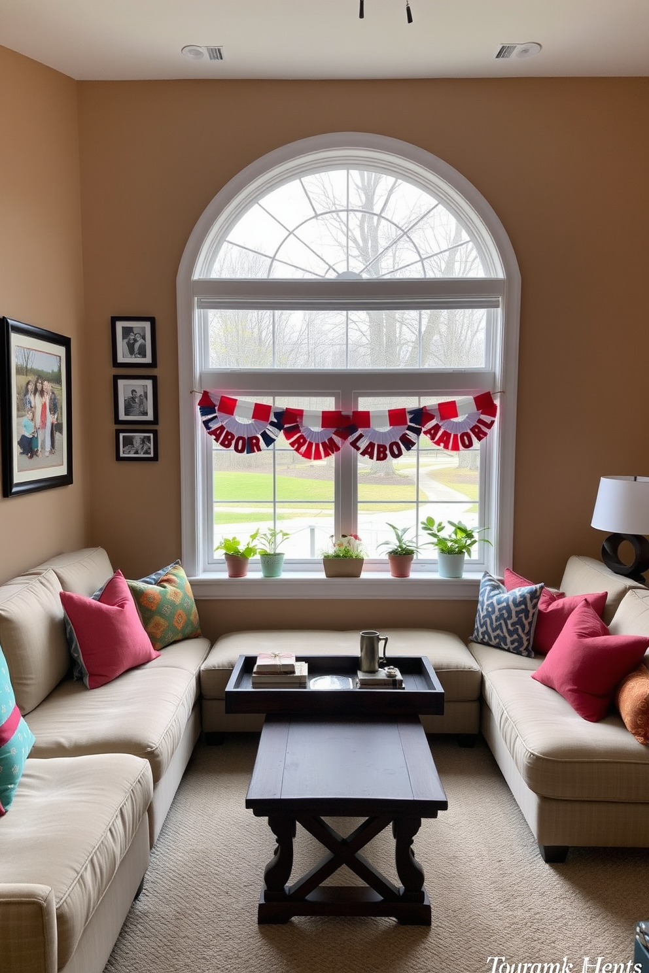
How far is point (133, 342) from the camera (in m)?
3.764
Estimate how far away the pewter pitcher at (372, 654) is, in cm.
280.5
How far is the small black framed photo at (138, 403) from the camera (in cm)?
379.1
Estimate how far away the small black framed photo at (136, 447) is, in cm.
382.0
